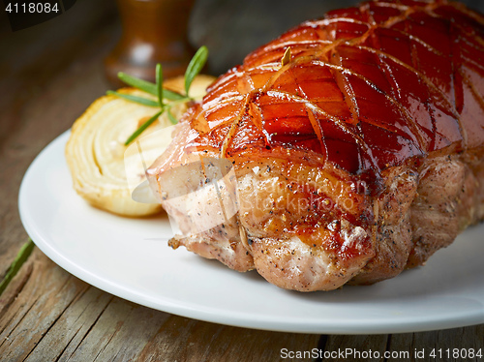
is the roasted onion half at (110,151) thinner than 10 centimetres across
Yep.

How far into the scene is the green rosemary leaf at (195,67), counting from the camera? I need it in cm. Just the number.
42.3

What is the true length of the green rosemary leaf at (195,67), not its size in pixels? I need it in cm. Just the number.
2.5

